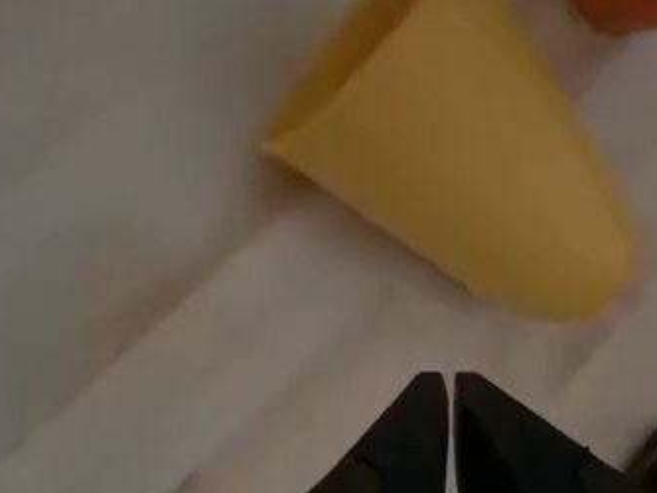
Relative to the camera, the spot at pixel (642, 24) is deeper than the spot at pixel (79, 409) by 5.5 cm.
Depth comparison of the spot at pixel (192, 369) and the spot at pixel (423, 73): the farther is the spot at pixel (192, 369).
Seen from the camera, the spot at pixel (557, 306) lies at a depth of 22.3 cm.
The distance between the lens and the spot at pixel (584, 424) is 27.5 cm.
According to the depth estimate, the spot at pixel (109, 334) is 21.5 cm from the camera.
